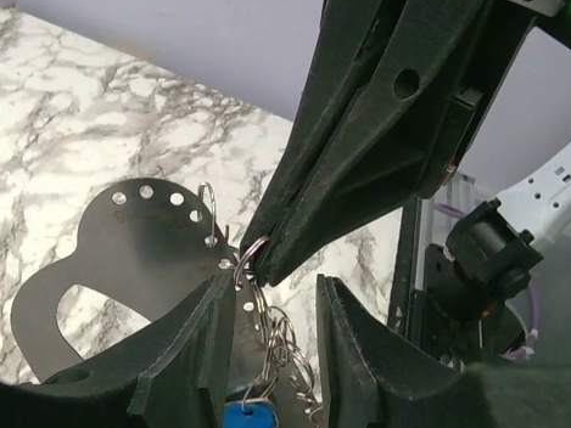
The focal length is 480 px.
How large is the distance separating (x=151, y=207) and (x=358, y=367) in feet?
0.311

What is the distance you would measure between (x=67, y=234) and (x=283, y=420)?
1.265 feet

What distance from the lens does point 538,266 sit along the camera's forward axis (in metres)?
0.685

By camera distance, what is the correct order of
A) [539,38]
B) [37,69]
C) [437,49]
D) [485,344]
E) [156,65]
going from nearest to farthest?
[437,49]
[485,344]
[539,38]
[37,69]
[156,65]

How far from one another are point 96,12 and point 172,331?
32.81 inches

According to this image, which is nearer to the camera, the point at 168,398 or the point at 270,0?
the point at 168,398

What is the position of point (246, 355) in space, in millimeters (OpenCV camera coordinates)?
(-15, 53, 178)

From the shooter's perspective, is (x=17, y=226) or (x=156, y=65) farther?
(x=156, y=65)

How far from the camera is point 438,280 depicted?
564 millimetres

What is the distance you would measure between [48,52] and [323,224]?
0.712 metres

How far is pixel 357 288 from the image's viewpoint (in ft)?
1.834

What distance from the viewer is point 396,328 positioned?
534mm

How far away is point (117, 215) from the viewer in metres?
0.150

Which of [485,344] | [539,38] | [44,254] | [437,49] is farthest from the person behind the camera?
[539,38]

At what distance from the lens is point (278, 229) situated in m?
0.165

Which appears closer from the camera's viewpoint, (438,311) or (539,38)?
(438,311)

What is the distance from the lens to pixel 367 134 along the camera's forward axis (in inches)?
6.19

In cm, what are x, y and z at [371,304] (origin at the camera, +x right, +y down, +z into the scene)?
(10.0, 10.5, 54.8)

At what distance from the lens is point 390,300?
561mm

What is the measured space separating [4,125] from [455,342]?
598 mm

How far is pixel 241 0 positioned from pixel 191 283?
0.658 metres

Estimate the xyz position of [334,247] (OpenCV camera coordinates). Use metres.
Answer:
(0.061, 0.042, 0.599)

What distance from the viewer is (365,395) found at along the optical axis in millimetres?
62
